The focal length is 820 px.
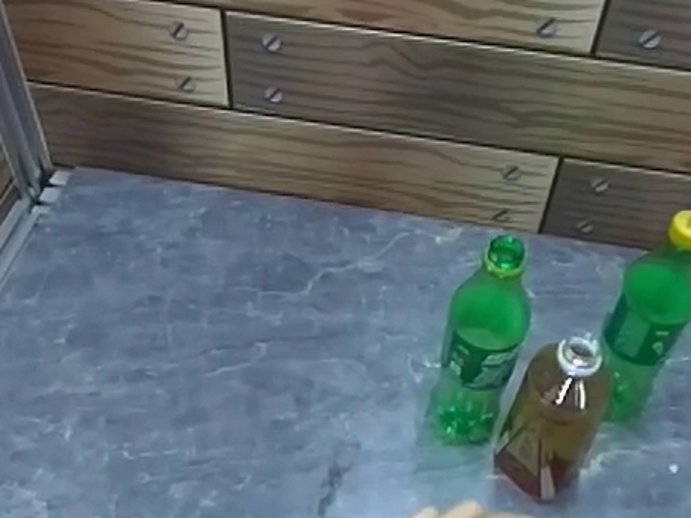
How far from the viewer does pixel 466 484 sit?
0.725m

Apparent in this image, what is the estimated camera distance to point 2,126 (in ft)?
2.960

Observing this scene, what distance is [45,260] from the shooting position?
0.875 m

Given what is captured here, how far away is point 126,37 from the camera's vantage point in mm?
824

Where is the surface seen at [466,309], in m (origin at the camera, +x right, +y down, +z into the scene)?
(0.094, 0.039, 0.637)

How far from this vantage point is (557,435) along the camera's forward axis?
2.132ft

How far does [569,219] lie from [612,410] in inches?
9.01

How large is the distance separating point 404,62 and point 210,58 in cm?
19.9

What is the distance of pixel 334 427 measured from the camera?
75.7cm

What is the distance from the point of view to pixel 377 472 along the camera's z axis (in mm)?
731

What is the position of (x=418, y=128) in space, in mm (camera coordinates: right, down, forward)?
(76, -136, 839)

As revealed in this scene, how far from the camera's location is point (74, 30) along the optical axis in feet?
2.728

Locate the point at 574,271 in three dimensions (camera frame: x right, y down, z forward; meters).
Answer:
(0.246, 0.013, 0.874)

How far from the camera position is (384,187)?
911 millimetres
